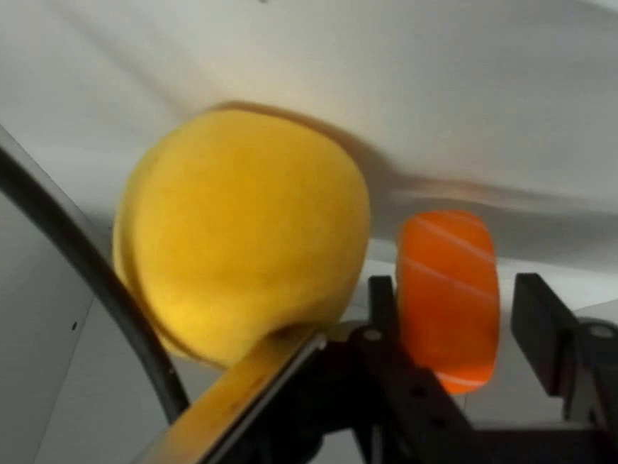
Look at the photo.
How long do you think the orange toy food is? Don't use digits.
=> Fifty-five millimetres
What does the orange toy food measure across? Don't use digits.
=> Twenty-eight millimetres
